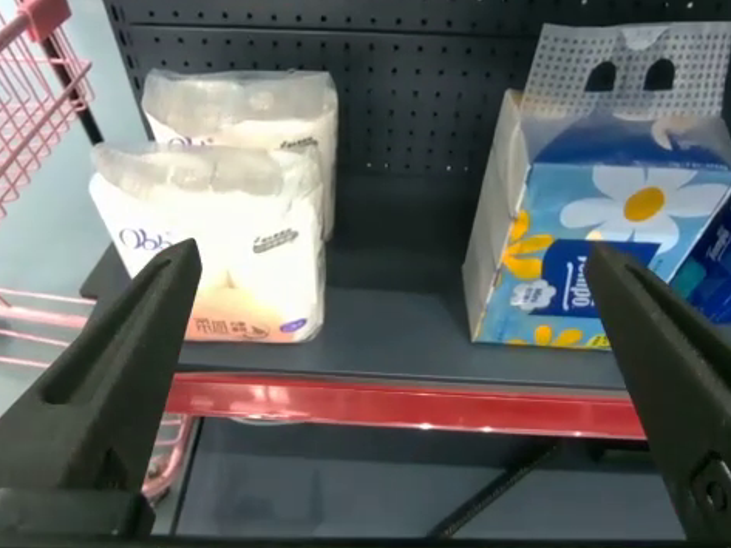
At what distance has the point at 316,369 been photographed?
435 mm

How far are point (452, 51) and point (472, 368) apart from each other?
313mm

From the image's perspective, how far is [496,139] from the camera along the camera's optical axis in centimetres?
39.9

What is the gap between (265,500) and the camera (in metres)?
0.731

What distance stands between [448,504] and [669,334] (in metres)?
0.714

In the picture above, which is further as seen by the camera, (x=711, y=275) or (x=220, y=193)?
(x=711, y=275)

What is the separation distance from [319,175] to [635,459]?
709mm

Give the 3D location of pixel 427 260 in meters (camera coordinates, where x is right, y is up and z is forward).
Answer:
(0.063, 0.014, 0.526)

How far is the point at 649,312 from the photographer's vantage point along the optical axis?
0.333ft

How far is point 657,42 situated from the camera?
0.317 metres

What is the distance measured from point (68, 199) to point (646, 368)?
138.8 centimetres

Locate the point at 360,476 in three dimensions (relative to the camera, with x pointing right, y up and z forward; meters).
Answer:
(-0.008, -0.303, 0.753)

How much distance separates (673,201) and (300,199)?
249 millimetres

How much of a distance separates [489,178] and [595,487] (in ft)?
1.867

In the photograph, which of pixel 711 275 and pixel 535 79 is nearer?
pixel 535 79

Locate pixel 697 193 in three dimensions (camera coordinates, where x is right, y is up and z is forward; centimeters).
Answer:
(21.7, 5.3, 33.4)

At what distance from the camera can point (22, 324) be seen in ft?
3.315

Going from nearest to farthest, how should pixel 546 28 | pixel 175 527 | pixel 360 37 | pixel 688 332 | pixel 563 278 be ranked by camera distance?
pixel 688 332 → pixel 546 28 → pixel 563 278 → pixel 360 37 → pixel 175 527

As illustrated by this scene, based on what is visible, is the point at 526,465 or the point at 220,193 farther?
the point at 526,465

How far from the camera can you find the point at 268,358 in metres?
0.439

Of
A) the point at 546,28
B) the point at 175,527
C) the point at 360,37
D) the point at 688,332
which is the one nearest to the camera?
the point at 688,332

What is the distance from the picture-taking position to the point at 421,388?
17.08 inches

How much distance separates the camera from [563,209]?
0.341 m
